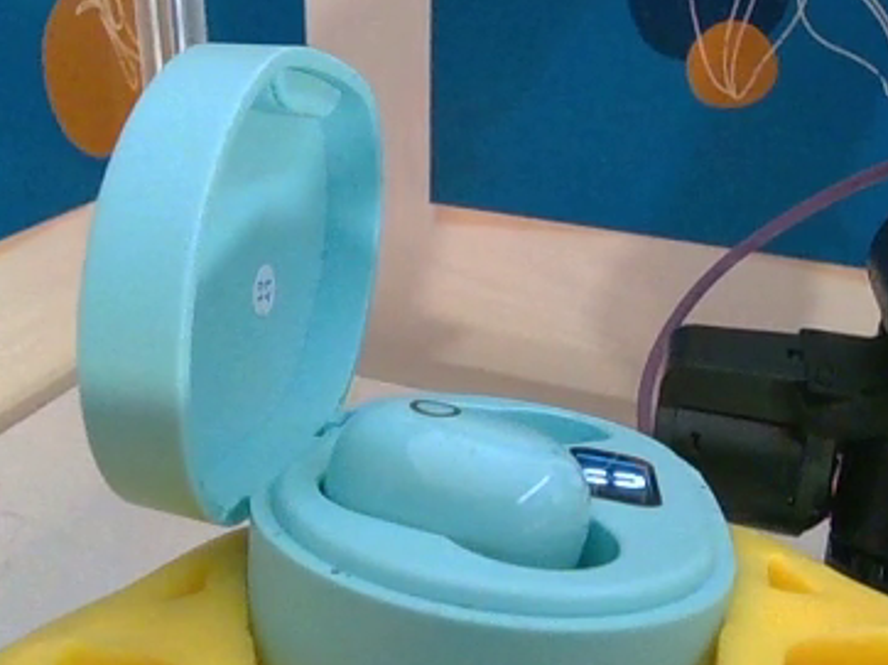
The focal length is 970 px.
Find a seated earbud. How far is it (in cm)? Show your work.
Pixel: (452, 484)
Opposite edges: (340, 435), (588, 520)
Span in the image = √((588 - 340)² + (520 - 435)²) = 262 px
Physical span ≈ 2.2 cm
Depth = focal length · physical span / span in the image = 970 · 2.2 / 262 = 8.1 cm
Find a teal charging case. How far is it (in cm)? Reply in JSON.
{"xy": [479, 658], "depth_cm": 6.6}
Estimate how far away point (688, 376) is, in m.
0.341
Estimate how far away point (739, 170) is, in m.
0.687
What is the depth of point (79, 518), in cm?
60.1
